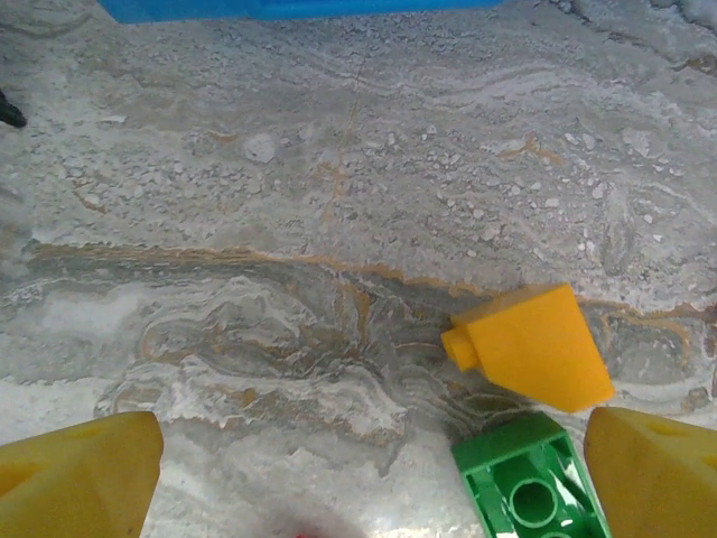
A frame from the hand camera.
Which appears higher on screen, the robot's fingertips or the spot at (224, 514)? The robot's fingertips.
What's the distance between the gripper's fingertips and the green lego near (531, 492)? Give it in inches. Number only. 2.5
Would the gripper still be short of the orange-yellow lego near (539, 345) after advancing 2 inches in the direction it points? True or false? False.
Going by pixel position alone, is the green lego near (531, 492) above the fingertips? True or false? False.
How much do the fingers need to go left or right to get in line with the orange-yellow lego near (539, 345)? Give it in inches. right: 1.7
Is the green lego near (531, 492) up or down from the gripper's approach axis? down
